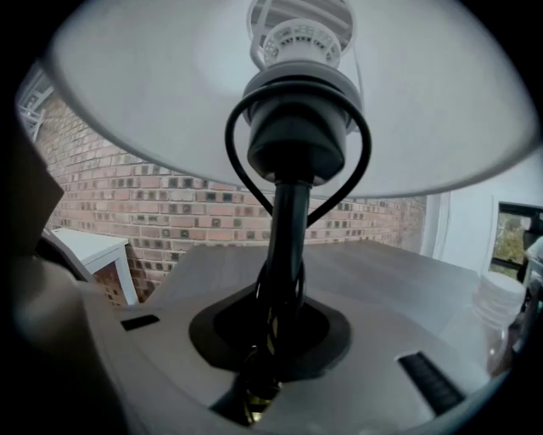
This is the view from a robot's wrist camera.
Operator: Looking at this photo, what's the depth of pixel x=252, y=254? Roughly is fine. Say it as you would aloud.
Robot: Fifty-three centimetres.
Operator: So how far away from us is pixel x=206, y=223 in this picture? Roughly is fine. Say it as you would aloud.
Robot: Fifty-six centimetres.
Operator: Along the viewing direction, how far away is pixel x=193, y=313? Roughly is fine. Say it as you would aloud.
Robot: Nineteen centimetres.
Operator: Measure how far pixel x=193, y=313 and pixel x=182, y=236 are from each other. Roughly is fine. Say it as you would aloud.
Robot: Forty-five centimetres.
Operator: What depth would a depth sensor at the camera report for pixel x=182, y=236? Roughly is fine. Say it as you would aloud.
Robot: Fifty-three centimetres.
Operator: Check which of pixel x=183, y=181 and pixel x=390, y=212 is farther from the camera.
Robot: Pixel x=390, y=212.
